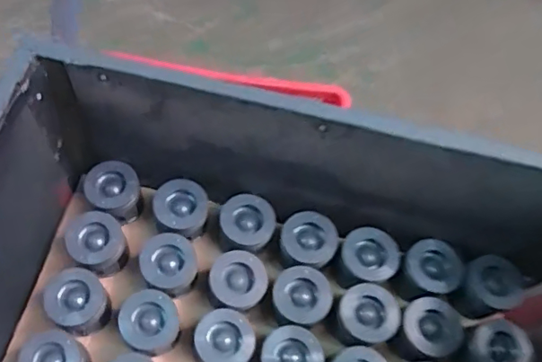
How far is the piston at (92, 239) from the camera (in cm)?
86.8
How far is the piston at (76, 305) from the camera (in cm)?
81.9
